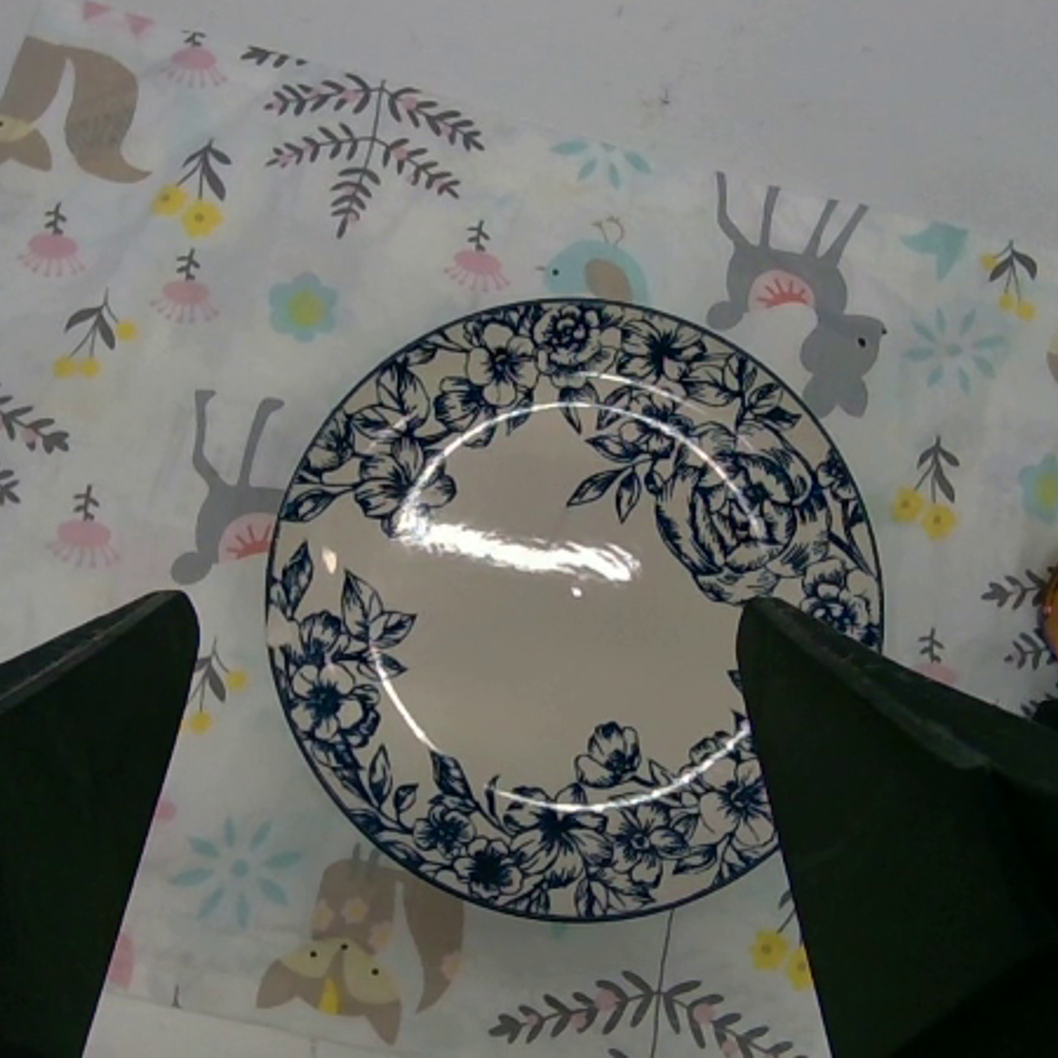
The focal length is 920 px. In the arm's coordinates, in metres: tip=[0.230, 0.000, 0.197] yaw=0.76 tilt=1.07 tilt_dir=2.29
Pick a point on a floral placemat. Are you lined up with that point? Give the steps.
Floral placemat: at (205, 224)
Going straight down, the gripper lands at: (447, 649)
Error right in the image: about -0.095 m
Error up in the image: about 0.160 m
Image right, in the arm's axes = (cos(yaw), sin(yaw)) = (cos(0.76), sin(0.76)) = (0.725, 0.689)
Image up, in the arm's axes = (-sin(yaw), cos(yaw)) = (-0.689, 0.725)
Move = error right * image right + error up * image up = -0.095 * (0.725, 0.689) + 0.160 * (-0.689, 0.725) = (-0.179, 0.051) m
New position = tip + move = (0.230, 0.000) + (-0.179, 0.051) = (0.051, 0.051) m
Distance to move = sqrt((-0.179)^2 + 0.051^2) = 0.186 m
Lined up (within 0.02 m)? 0.186 >= 0.02, so no
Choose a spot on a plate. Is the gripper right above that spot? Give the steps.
Plate: at (534, 518)
Going straight down, the gripper lands at: (447, 649)
Error right in the image: about 0.031 m
Error up in the image: about 0.047 m
Image right, in the arm's axes = (cos(yaw), sin(yaw)) = (cos(0.76), sin(0.76)) = (0.725, 0.689)
Image up, in the arm's axes = (-sin(yaw), cos(yaw)) = (-0.689, 0.725)
Move = error right * image right + error up * image up = 0.031 * (0.725, 0.689) + 0.047 * (-0.689, 0.725) = (-0.010, 0.055) m
New position = tip + move = (0.230, 0.000) + (-0.010, 0.055) = (0.220, 0.055) m
Distance to move = sqrt((-0.010)^2 + 0.055^2) = 0.056 m
Lined up (within 0.02 m)? 0.056 >= 0.02, so no
